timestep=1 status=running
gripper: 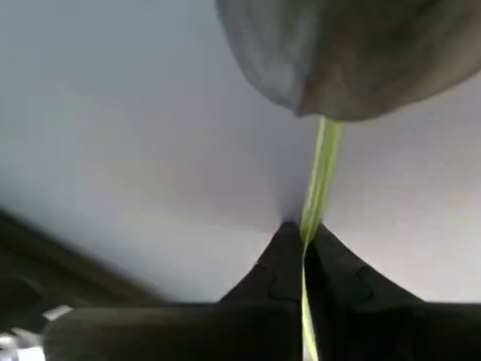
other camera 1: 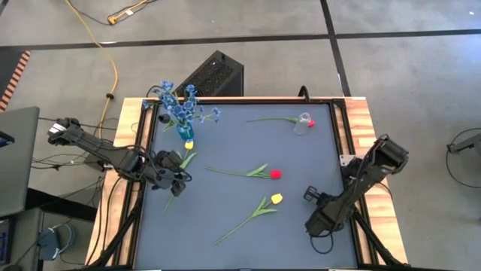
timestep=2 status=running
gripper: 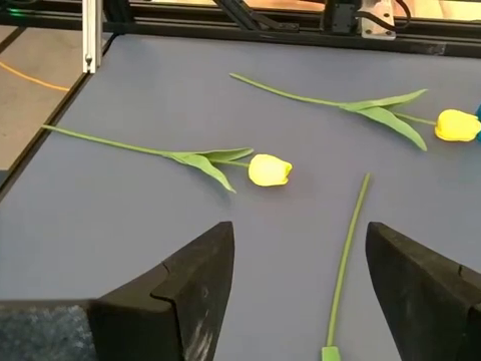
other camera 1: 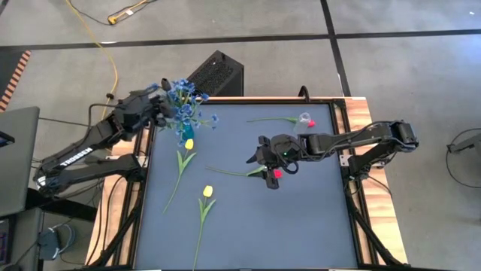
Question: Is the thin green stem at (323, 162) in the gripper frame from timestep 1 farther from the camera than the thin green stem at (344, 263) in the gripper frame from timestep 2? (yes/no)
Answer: no

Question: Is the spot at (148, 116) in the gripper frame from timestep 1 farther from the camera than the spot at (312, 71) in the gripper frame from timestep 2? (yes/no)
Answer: no

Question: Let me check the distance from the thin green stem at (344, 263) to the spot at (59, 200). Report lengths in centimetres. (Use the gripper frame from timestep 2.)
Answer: 30.6

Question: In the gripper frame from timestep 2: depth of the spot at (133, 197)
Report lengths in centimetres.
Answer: 36.3

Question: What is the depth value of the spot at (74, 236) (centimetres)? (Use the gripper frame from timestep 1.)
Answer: 11.4

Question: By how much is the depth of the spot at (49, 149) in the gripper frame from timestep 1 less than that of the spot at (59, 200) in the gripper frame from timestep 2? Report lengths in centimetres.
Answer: 28.3

